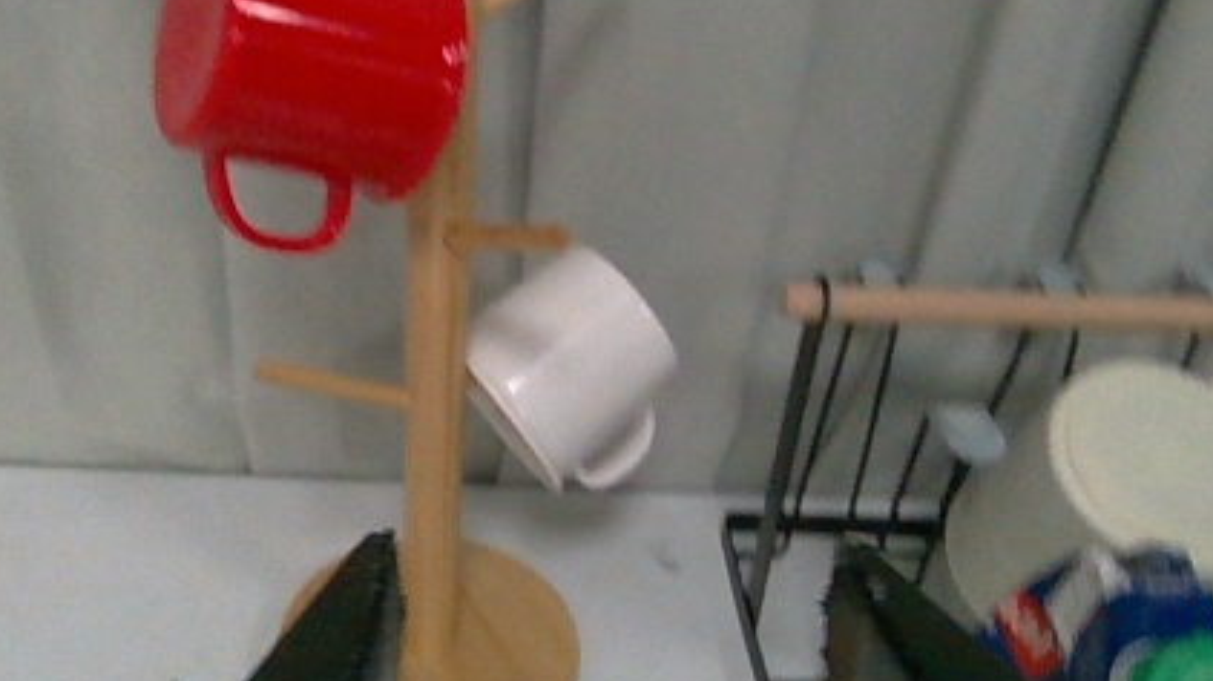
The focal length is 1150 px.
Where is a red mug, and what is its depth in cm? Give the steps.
Location: (311, 56)
Edges: (157, 60), (452, 125)
Span in pixels = sqrt((452 - 157)**2 + (125 - 60)**2) = 302 px
Actual span ~ 8.7 cm
Distance from the camera = focal length * actual span / span in pixels = 1150 * 8.7 / 302 = 33.1 cm
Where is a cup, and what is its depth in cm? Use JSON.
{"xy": [567, 357], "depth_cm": 41.2}
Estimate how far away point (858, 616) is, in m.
0.09
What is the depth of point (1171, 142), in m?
0.45
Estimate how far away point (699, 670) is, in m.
0.50
